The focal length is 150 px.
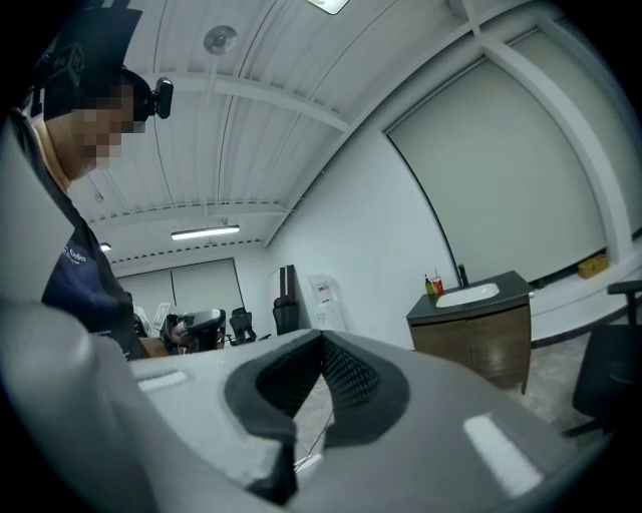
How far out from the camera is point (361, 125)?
1473 millimetres

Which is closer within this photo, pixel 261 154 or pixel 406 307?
pixel 406 307

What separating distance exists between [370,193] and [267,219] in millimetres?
2407

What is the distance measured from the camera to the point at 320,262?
96.44 inches

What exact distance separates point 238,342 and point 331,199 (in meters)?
3.106

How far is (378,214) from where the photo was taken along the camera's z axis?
1550mm

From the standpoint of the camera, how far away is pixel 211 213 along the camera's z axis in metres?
2.025

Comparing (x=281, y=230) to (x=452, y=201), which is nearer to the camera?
(x=452, y=201)

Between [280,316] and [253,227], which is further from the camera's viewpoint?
[253,227]

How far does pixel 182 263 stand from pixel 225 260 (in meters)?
1.120

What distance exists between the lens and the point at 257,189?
2203 millimetres

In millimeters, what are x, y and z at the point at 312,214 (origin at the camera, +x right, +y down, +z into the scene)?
(-149, -654, 2454)

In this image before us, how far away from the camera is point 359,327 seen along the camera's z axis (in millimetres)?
1949

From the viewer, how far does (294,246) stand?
10.010 ft

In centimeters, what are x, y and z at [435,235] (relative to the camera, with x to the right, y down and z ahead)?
(99.9, -16.0, 113.0)

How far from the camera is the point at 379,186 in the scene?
58.36 inches

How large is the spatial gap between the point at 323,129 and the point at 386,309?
2.269 metres

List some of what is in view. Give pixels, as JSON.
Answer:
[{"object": "cabinet", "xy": [482, 336]}]
